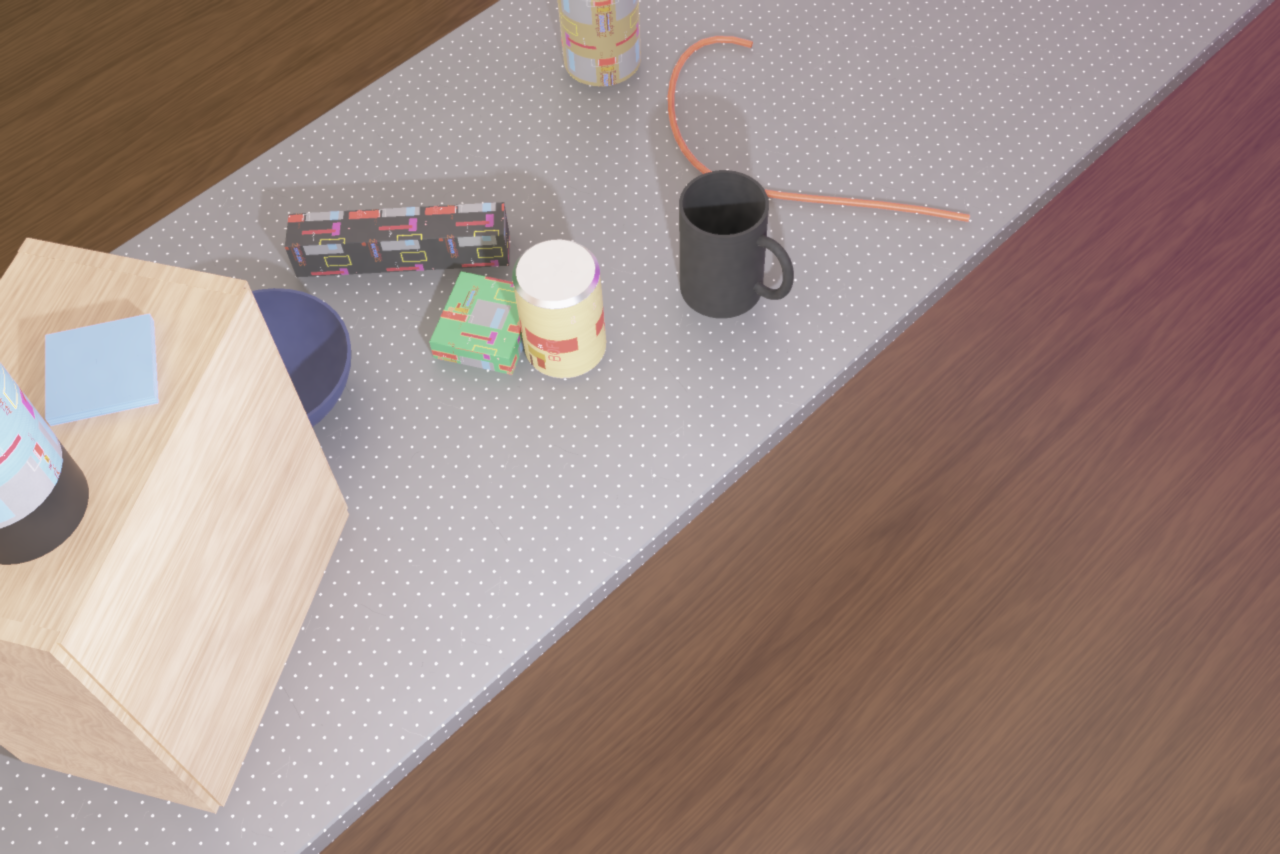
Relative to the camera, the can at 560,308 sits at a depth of 1.10 m.
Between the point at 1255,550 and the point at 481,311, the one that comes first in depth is the point at 481,311.
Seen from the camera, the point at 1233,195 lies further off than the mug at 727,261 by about 1.35 m.
